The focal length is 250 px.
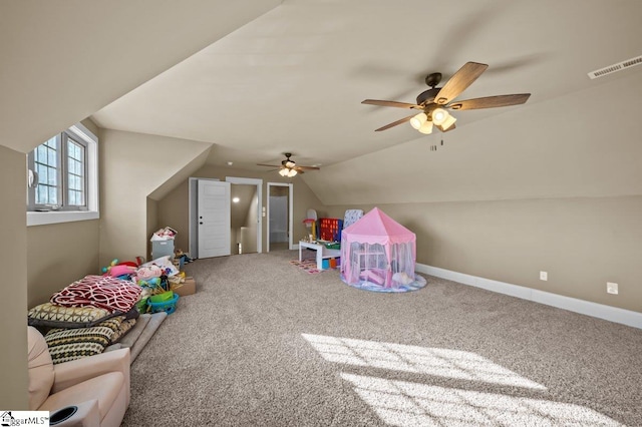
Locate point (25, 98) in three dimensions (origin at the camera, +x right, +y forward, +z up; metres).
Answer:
(-0.90, 0.75, 0.35)

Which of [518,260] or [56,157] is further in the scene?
[518,260]

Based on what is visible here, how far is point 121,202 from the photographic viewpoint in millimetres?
3732

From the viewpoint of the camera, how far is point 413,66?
2082 millimetres

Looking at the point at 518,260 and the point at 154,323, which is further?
the point at 518,260

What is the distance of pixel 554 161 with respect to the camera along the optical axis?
308 centimetres

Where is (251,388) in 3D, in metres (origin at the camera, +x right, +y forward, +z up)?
(-0.49, 1.75, -1.24)

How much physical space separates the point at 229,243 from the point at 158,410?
526 cm

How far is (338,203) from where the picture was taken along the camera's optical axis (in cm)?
761

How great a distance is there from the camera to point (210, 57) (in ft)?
6.31

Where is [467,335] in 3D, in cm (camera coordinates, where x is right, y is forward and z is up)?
(151, 254, -125)

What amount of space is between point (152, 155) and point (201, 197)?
2312 mm

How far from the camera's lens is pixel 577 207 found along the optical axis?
125 inches

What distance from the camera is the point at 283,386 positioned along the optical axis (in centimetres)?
177

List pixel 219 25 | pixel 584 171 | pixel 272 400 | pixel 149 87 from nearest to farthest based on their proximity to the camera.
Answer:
pixel 219 25, pixel 272 400, pixel 149 87, pixel 584 171

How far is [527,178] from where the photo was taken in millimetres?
3439

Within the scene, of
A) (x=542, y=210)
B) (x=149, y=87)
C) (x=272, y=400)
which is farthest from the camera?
(x=542, y=210)

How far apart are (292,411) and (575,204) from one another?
4071mm

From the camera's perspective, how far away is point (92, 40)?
76 centimetres

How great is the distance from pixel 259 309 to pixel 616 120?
4.35 metres

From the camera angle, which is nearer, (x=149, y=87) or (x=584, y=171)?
(x=149, y=87)

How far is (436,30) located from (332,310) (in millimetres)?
2949

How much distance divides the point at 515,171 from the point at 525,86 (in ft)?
4.78
